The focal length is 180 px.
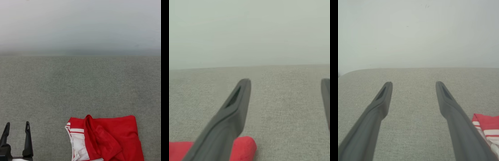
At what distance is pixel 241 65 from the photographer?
29.54 inches

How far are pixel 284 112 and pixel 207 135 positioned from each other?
23.6 centimetres

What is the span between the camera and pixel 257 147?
0.248 metres

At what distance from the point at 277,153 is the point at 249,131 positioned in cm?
5.9

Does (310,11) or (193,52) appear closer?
(310,11)

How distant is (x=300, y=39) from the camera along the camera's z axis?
62.6cm

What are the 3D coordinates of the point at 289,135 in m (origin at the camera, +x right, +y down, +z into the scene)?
(0.057, 0.079, 0.252)

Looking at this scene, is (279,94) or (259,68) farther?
(259,68)

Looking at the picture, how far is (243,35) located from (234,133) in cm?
63.7

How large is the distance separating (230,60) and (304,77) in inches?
16.91

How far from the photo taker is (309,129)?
25.2 cm

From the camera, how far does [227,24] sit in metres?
0.686

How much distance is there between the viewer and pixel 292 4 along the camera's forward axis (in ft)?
1.890

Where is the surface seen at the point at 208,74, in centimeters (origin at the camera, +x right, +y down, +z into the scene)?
(-10.8, -1.8, 51.0)

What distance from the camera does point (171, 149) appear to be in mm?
238

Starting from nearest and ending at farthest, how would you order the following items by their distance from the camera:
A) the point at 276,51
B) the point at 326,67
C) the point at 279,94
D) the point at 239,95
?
1. the point at 239,95
2. the point at 279,94
3. the point at 326,67
4. the point at 276,51

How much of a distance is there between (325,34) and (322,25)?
3.6cm

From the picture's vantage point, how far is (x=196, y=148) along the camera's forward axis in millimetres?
70

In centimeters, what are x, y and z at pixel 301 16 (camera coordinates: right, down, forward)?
(17.8, -22.2, 58.6)

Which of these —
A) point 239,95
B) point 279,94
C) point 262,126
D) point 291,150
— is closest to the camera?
point 239,95

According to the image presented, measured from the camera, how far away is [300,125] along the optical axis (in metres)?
0.264

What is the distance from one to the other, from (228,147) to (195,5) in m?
0.713
